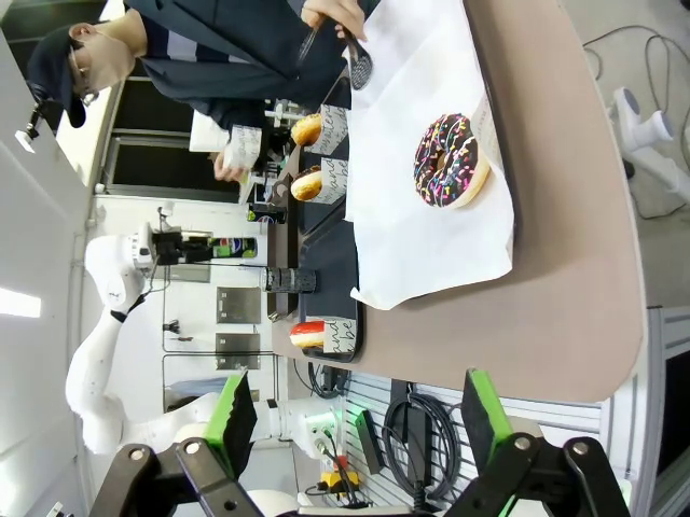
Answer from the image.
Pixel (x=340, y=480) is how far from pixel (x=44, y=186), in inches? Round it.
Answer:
approx 128 in
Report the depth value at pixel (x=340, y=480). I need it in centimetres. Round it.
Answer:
Around 90 cm.
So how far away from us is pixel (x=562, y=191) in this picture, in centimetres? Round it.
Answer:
That's 25 cm.
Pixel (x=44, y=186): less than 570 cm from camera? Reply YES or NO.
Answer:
YES
